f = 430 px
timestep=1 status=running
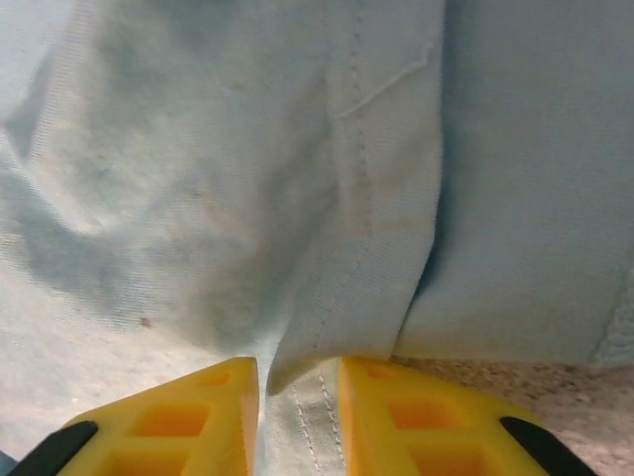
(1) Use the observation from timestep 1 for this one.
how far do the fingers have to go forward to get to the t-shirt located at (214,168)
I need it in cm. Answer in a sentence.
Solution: The fingertips would draw even with the t-shirt located at (214,168) after a forward move of 1.6 centimeters.
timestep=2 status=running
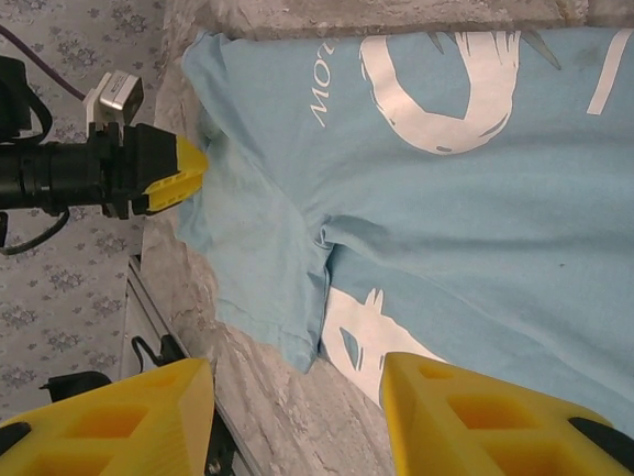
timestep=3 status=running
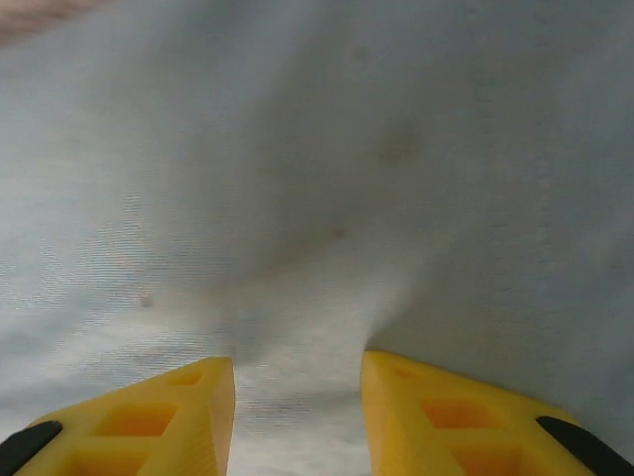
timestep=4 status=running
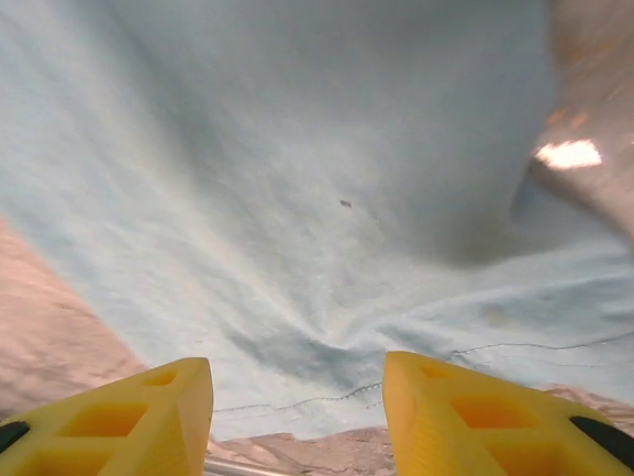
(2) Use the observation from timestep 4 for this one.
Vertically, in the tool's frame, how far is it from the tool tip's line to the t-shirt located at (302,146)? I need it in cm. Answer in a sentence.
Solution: According to the wrist camera, the t-shirt located at (302,146) sits relative to the claw's center line at 3.5 centimeters up.
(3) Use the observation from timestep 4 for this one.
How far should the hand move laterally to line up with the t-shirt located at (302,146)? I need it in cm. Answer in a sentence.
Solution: The lateral move that lines the hand up with the t-shirt located at (302,146) is 0.2 centimeters right.
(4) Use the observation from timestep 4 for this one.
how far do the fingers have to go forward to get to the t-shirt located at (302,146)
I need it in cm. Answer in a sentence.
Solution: In the gripper's forward direction, the gap from the tips to the t-shirt located at (302,146) measures 5.4 centimeters.
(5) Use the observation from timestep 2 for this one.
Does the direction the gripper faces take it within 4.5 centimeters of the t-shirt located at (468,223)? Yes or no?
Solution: No
